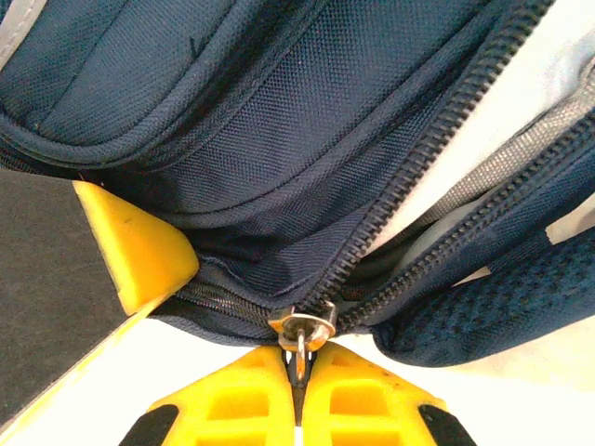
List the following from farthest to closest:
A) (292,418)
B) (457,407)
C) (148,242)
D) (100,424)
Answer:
1. (100,424)
2. (457,407)
3. (148,242)
4. (292,418)

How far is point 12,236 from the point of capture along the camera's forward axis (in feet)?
0.23

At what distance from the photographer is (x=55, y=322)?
6.8 cm

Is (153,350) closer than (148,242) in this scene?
No

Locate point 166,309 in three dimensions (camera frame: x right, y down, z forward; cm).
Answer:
(-3.7, 2.4, 10.4)

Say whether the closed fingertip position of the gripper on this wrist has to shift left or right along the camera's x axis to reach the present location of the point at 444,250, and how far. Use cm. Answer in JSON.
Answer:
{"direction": "right", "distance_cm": 3.7}

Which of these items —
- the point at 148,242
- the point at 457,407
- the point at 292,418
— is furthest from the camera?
the point at 457,407

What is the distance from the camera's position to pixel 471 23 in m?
0.08

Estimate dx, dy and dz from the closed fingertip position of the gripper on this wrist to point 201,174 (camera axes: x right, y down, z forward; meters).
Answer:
(-0.027, -0.050, 0.007)

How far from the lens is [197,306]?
10.2cm

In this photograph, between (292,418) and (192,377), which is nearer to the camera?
(292,418)

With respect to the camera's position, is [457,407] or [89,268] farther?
[457,407]

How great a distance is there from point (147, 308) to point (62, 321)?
0.02m

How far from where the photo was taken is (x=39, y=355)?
6.4 centimetres

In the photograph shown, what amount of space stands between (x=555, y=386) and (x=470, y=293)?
2.42 inches

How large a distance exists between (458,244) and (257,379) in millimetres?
59

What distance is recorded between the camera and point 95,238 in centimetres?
8.0

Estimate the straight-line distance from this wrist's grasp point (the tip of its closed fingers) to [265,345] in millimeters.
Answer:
11

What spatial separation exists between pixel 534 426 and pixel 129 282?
5.68 inches

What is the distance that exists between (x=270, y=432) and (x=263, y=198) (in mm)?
59

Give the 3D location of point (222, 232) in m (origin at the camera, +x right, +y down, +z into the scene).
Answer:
(-0.022, 0.002, 0.107)

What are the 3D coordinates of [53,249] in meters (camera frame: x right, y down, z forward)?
(-0.050, 0.005, 0.074)

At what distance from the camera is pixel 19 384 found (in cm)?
6.0

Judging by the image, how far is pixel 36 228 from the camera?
0.07 m

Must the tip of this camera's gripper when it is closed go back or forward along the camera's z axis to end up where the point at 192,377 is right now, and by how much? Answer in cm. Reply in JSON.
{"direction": "forward", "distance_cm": 7.0}

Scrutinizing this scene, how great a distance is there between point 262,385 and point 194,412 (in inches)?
0.55

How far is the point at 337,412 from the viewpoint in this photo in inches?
2.73
